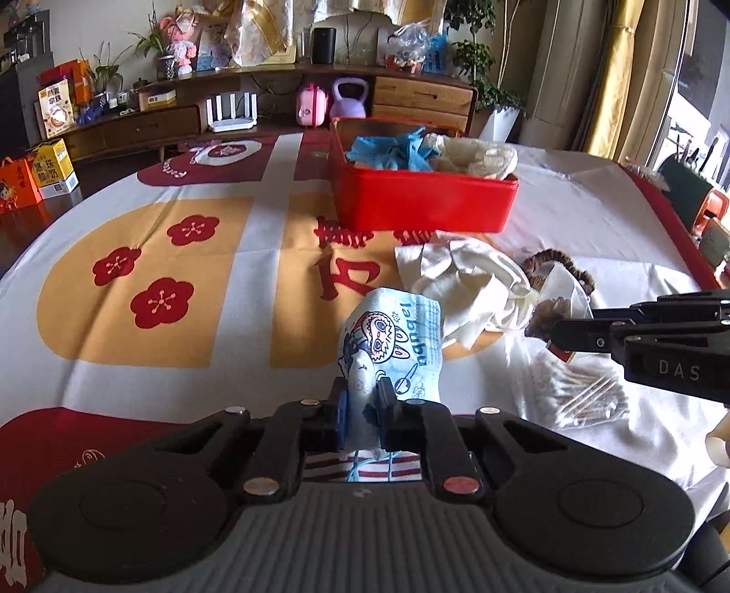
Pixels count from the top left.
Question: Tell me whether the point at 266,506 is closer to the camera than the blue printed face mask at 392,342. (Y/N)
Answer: Y

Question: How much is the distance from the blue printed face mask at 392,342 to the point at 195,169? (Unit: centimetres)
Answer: That's roughly 39.2 centimetres.

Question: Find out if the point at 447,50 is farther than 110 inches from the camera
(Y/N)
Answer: N

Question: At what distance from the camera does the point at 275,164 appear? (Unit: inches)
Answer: Maybe 16.1 inches.

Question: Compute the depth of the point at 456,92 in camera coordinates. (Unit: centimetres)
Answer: 138.1 centimetres, roughly.

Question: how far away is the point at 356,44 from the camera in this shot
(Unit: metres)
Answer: The depth is 1.451 metres.

